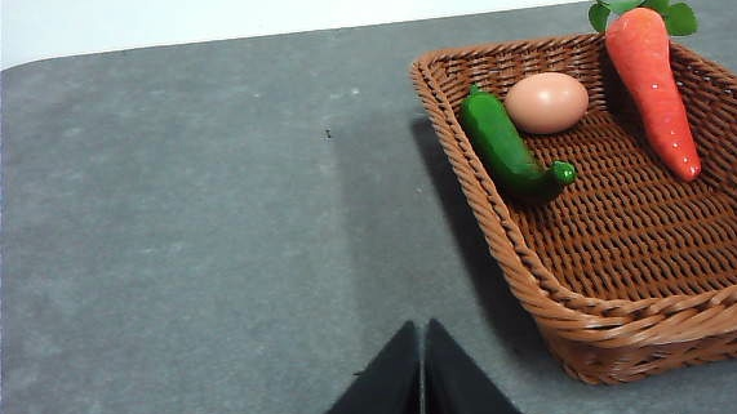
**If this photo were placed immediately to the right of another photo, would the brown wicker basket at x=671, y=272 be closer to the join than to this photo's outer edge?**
No

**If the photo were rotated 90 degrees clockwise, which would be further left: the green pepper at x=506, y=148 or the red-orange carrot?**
The green pepper

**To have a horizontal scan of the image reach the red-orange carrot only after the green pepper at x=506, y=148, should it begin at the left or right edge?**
Left

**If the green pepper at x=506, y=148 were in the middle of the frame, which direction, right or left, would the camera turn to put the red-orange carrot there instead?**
Right

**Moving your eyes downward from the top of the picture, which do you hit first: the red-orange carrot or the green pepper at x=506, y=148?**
The red-orange carrot

